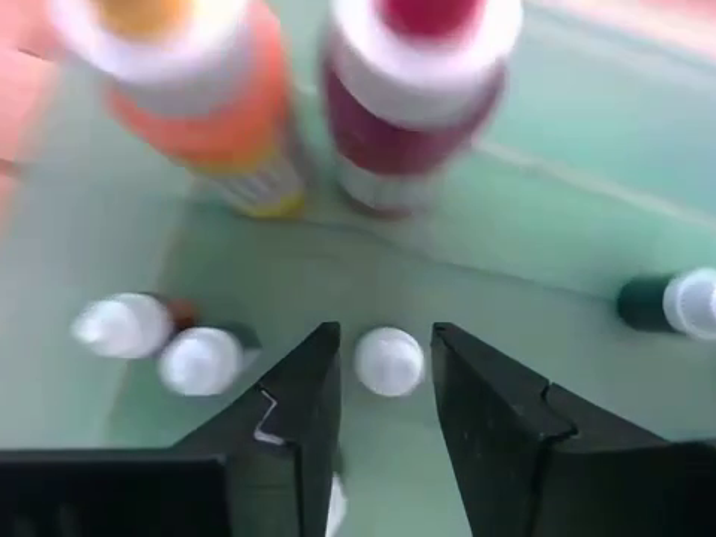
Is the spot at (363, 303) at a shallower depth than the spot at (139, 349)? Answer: no
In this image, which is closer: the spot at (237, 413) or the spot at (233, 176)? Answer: the spot at (237, 413)
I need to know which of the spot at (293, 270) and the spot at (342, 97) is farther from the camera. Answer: the spot at (293, 270)
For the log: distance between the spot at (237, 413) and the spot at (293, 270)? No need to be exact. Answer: 10 cm
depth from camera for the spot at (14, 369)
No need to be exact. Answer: 16 cm
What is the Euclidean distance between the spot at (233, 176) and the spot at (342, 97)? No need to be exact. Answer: 3 cm
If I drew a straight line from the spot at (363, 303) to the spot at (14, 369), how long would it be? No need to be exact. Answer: 12 cm
